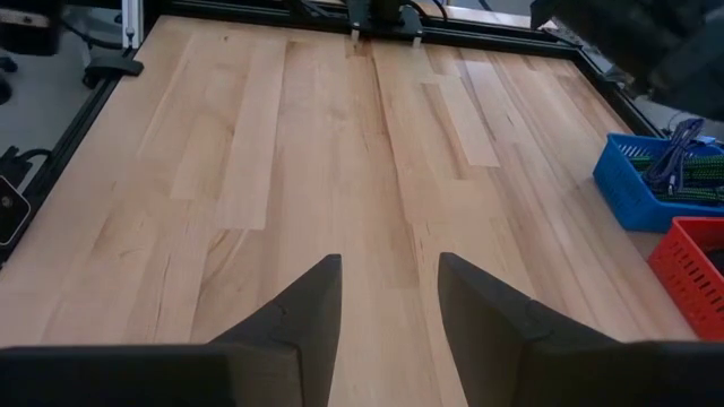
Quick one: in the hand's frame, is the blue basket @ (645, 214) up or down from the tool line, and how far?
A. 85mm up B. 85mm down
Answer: B
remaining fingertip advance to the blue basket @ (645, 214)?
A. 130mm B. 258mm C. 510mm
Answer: B
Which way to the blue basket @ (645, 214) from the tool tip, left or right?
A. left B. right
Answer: B
